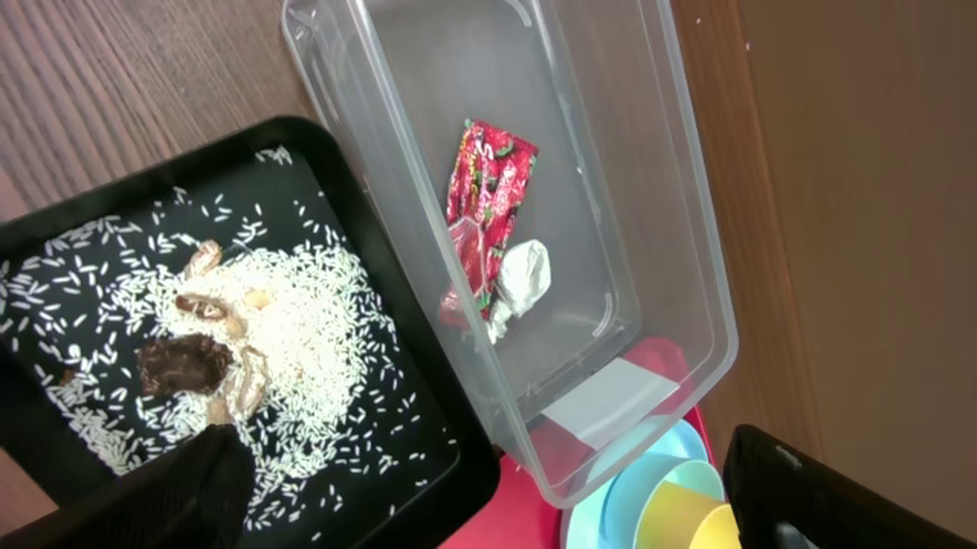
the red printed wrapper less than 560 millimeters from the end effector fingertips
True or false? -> True.
